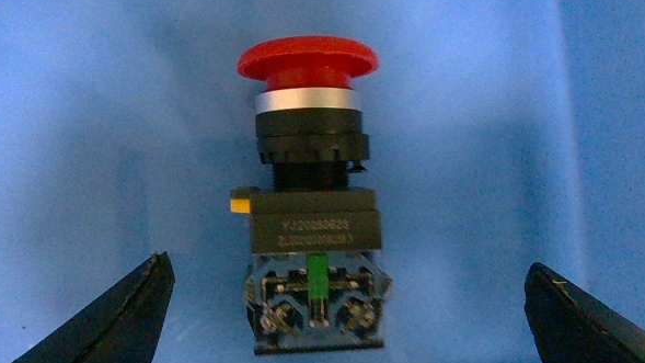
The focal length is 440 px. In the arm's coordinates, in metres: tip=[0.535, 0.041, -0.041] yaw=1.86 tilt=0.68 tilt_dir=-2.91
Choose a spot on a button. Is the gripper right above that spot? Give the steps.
Button: pixel (311, 215)
Where the gripper would land: (335, 257)
Gap right in the picture ~ -0.006 m
Gap up in the picture ~ 0.010 m
Picture right, in the arm's axes = (cos(yaw), sin(yaw)) = (cos(1.86), sin(1.86)) = (-0.285, 0.958)
Picture up, in the arm's axes = (-sin(yaw), cos(yaw)) = (-0.958, -0.285)
Move = gap right * picture right + gap up * picture up = -0.006 * (-0.285, 0.958) + 0.010 * (-0.958, -0.285) = (-0.008, -0.009) m
Goal = tip + move = (0.535, 0.041) + (-0.008, -0.009) = (0.527, 0.032) m
Distance to move = sqrt((-0.008)**2 + (-0.009)**2) = 0.012 m
Lined up (within 0.02 m)? 0.012 < 0.02, so yes
